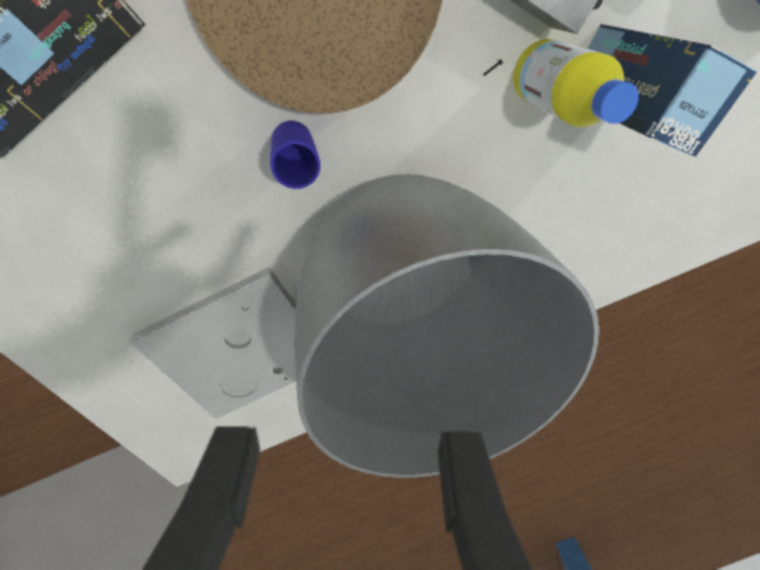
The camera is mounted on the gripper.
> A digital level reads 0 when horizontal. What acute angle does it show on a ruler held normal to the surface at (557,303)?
2 degrees.
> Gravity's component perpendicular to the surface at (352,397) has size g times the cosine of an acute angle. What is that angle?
86 degrees.
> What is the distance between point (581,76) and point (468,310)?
28.7 cm.
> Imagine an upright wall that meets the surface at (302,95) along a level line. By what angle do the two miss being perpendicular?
37 degrees.
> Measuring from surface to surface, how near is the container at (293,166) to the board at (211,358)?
12.3 cm.
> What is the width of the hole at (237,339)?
3.0 cm.
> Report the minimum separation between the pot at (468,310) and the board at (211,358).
2.5 cm.
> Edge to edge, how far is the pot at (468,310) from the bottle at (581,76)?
8.9 cm.
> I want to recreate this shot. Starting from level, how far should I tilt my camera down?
53 degrees.
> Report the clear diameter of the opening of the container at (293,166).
3.7 cm.
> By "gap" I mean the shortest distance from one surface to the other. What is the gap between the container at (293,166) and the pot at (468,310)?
3.9 cm.
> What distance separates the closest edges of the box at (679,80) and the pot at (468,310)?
11.3 cm.
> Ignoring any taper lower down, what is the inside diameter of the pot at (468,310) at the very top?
24.6 cm.
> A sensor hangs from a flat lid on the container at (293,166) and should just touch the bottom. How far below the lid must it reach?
6.3 cm.
